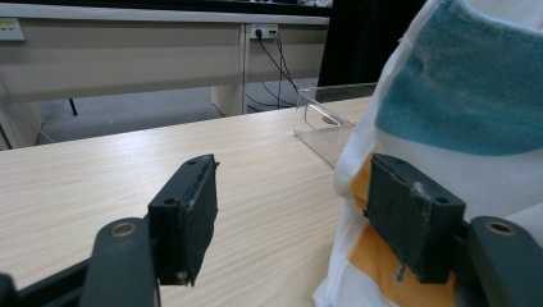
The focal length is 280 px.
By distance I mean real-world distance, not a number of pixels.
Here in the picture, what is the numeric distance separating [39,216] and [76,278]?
0.288 meters

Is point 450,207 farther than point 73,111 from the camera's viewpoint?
No

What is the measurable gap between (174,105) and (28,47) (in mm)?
1049

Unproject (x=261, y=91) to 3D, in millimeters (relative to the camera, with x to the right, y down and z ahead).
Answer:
(-82, -538, 2402)

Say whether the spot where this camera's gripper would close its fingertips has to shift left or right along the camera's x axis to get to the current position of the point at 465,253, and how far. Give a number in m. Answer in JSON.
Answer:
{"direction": "right", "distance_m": 0.036}

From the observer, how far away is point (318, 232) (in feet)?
0.947

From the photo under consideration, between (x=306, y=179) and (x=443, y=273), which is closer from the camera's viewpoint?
(x=443, y=273)

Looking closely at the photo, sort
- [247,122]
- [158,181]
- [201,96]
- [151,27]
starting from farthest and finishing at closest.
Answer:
[201,96]
[151,27]
[247,122]
[158,181]

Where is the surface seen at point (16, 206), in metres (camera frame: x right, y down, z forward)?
(-0.263, 0.054, 0.285)

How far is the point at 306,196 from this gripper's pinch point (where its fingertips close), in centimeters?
23.1

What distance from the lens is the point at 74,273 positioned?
0.060 meters

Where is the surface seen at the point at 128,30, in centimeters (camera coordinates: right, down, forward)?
(-66.8, -58.0, 129.2)

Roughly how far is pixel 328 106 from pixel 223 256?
352 mm

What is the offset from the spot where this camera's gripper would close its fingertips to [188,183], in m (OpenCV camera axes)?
(-0.034, 0.001, -0.032)

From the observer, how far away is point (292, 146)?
1.449ft

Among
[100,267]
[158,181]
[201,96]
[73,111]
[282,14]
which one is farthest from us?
[201,96]

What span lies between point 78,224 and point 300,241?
21.9 cm

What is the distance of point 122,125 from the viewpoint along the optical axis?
179.8cm

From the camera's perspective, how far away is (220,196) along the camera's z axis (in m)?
0.325

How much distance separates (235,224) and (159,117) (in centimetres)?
186.3

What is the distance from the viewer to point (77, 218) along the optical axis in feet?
0.913

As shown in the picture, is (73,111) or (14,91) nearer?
(14,91)

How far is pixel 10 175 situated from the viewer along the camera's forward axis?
0.326 metres

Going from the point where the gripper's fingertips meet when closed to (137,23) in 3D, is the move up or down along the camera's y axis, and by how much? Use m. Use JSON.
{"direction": "up", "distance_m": 0.621}

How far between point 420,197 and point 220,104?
2096mm

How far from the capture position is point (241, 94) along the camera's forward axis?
1760 millimetres

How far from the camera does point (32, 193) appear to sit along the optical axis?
11.90 inches
